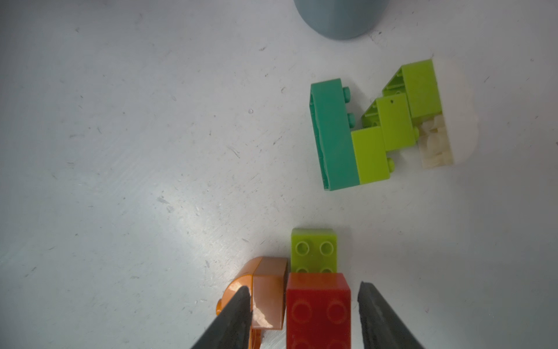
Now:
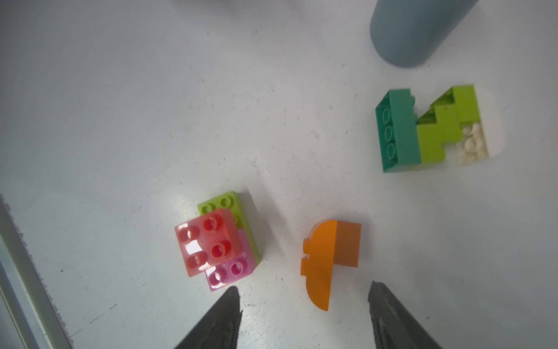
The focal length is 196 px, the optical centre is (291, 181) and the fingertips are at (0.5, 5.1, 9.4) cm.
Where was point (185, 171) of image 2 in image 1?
[78, 219]
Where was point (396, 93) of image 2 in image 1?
[322, 89]
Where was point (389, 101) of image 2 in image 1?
[313, 101]
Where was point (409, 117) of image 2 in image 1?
[342, 121]
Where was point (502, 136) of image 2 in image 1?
[470, 130]
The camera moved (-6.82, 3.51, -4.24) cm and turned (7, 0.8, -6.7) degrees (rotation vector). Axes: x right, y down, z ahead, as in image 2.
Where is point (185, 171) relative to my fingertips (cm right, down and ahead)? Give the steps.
In image 1: (78, 219)
Lens distortion: small
Without the rotation = (78, 219) rotated by (-7, -0.8, 6.7) degrees = (62, 219)
Parallax in x = 62 − 185 = -123 px
Pixels from centre = 62 − 291 = -229 px
Depth = (focal length × move right − pixels from centre × move ahead) / parallax = (196 × (-6.82) − (-229) × (-4.24)) / (-123) = (-1336.72 − 970.96) / (-123) = -2307.68 / (-123) = 18.8 cm
Right of the camera = (x − centre x) × depth / focal length = (185 − 291) × 18.8 / 196 = -10.2 cm
Down from the camera = (y − centre y) × depth / focal length = (171 − 181) × 18.8 / 196 = -1.0 cm
From the fingertips = (right, down, depth) − fingertips = (-10.2, -1.0, 18.8) − (0.5, 5.1, 9.4) = (-10.7, -6.1, 9.4) cm
Between the fingers? no
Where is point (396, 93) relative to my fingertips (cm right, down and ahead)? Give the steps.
In image 1: (322, 89)
Lens distortion: small
Without the rotation = (322, 89) rotated by (-7, -0.8, 6.7) degrees = (326, 121)
Parallax in x = 326 − 396 = -70 px
Pixels from centre = 326 − 291 = 35 px
Depth = (focal length × move right − pixels from centre × move ahead) / parallax = (196 × (-6.82) − 35 × (-4.24)) / (-70) = (-1336.72 − (-148.4)) / (-70) = -1188.32 / (-70) = 17.0 cm
Right of the camera ≈ 9.1 cm
Down from the camera ≈ -7.2 cm
From the fingertips = (right, down, depth) − fingertips = (9.1, -7.2, 17.0) − (0.5, 5.1, 9.4) = (8.6, -12.3, 7.6) cm
Between the fingers? no
